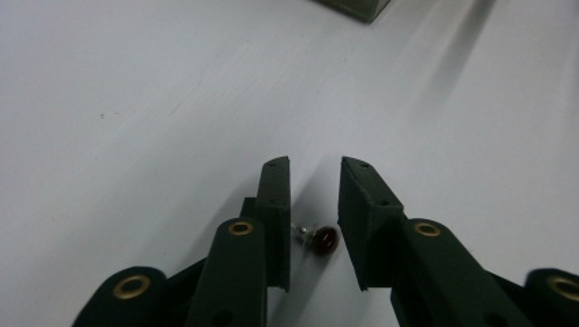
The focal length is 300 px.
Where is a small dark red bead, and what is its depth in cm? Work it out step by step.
Location: (327, 237)
Edge pixels: (325, 226), (325, 255)
Size in pixels = 255 - 226 = 29 px
Real size ≈ 1.0 cm
Distance from the camera = focal length × real size / size in pixels = 300 × 1.0 / 29 = 10.3 cm
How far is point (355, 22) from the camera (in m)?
0.167
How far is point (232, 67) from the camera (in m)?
0.148
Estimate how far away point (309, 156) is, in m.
0.127
